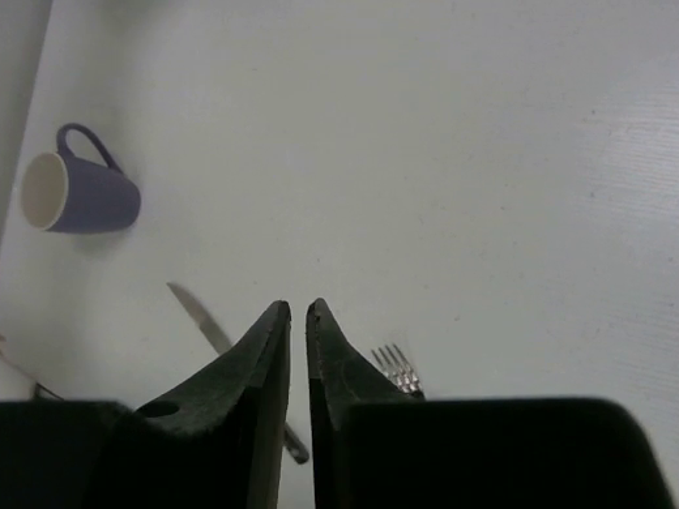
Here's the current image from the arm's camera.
[request] At which pixel can you see a lavender mug, and how far away, in mm?
[reply] (81, 195), 509 millimeters
[request] Determine whether the spot at (477, 192) or the spot at (111, 252) is closer to the camera. Answer in a sentence.
[reply] Between the spot at (477, 192) and the spot at (111, 252), the one closer to the camera is the spot at (477, 192).
[request] What's the camera's distance to the spot at (363, 136)? Answer in a sentence.
[reply] The camera is separated from the spot at (363, 136) by 447 millimeters.
